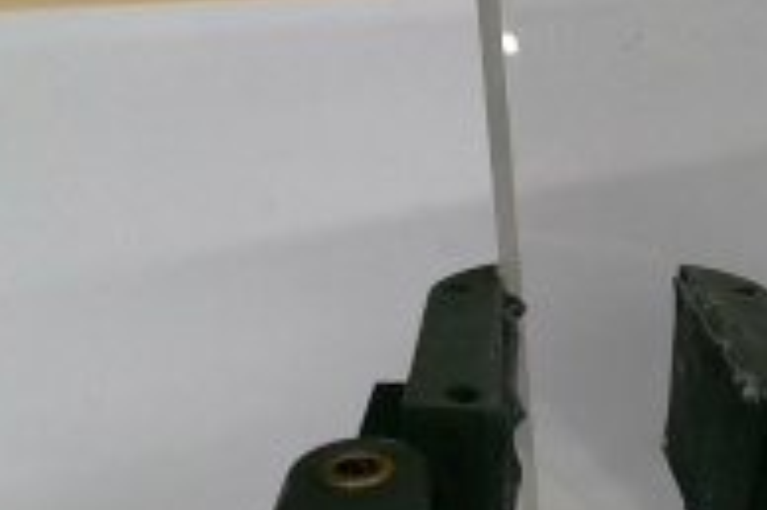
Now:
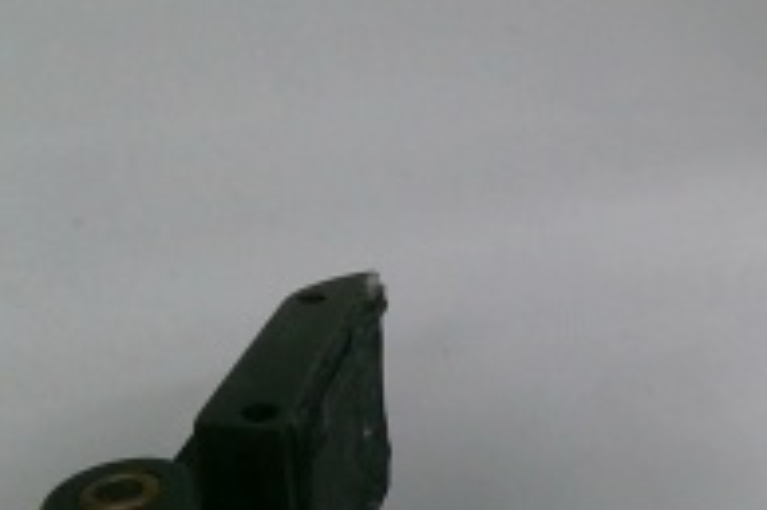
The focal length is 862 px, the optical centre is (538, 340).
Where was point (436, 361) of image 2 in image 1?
out of view
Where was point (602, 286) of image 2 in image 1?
out of view
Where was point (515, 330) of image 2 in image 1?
out of view
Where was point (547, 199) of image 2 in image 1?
out of view
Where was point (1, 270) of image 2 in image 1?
out of view
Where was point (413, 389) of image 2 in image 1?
out of view
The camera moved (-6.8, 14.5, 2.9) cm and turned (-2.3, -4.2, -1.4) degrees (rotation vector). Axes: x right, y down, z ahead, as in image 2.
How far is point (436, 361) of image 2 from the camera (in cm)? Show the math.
Same point in image 1: out of view, so can't triangulate
Estimated depth ~ 15.0 cm
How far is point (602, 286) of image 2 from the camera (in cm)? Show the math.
Same point in image 1: out of view, so can't triangulate
Estimated depth ~ 16.6 cm
